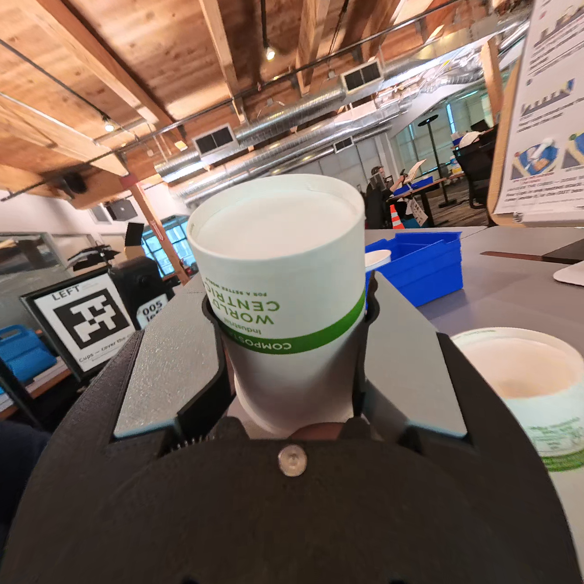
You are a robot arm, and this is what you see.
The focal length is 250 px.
Q: What's the 3D distance the surface at [60, 188] to the surface at [455, 50]? Use meters.
A: Close to 7.37 metres.
Q: How far apart are the surface at [128, 24] and the surface at [562, 215] in real space, point to point? Use meters.
A: Estimated: 3.98 metres.
Q: Which is nearer to the camera, would you say: the surface at [562, 215] or the surface at [380, 73]?
A: The surface at [562, 215] is in front.
Q: please estimate depth for the surface at [455, 50]
Use meters.
A: Depth: 4.23 metres.
Q: Which is nearest the camera out of the surface at [361, 235] and the surface at [60, 188]?
A: The surface at [361, 235].
Q: Work out how far the surface at [128, 24] is from the camera's viewpoint. Use meters.
A: That's 2.50 metres.
